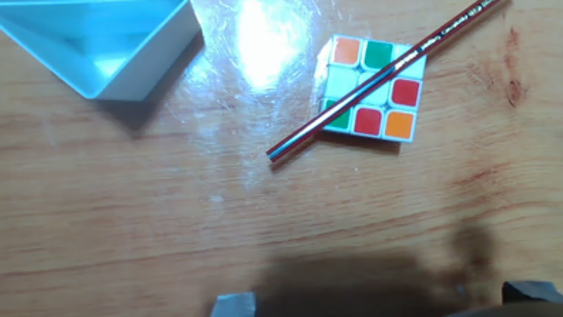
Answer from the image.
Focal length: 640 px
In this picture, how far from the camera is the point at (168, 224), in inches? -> 16.7in.
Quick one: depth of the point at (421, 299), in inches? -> 17.0in or so.
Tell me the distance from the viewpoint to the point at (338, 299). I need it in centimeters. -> 43.1cm, roughly.
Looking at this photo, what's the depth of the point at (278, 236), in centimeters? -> Around 42.8cm.
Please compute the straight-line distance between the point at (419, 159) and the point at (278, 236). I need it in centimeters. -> I'd say 10.6cm.
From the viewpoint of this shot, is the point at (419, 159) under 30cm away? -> no
